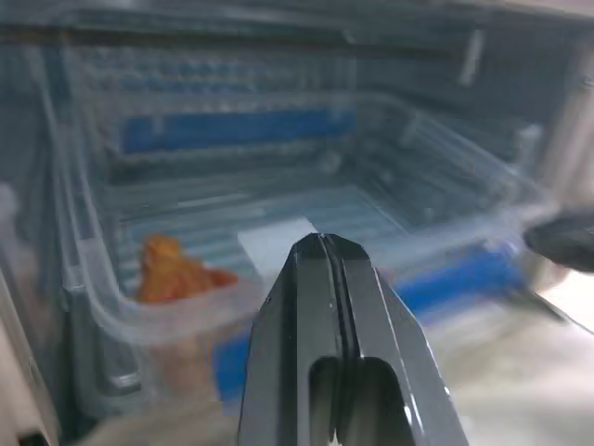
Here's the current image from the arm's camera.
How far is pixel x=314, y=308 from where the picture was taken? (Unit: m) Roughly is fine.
0.07
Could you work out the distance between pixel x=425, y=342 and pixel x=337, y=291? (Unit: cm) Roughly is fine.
2
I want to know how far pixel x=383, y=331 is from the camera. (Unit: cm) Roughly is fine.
6
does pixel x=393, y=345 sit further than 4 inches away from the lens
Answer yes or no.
No
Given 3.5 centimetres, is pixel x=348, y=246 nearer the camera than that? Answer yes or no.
No
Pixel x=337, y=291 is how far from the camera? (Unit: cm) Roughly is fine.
7
